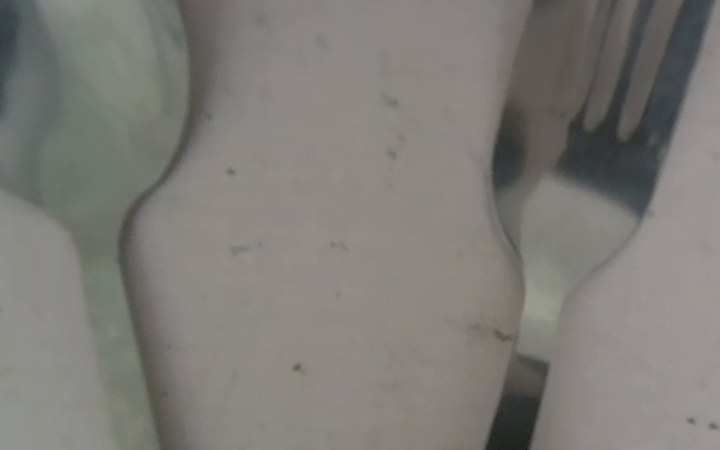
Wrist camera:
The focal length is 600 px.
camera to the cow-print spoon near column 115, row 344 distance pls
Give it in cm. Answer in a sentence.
The distance between the lens and the cow-print spoon near column 115, row 344 is 9.4cm.
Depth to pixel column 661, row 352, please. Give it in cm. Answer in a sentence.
The range from the camera to pixel column 661, row 352 is 7.9cm.
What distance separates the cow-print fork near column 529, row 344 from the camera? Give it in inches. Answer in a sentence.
Seen from the camera, the cow-print fork near column 529, row 344 lies at a depth of 3.2in.
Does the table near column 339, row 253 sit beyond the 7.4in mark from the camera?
no
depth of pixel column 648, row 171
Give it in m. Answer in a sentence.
Measured from the camera, pixel column 648, row 171 is 0.078m away.
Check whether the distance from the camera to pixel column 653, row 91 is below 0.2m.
yes
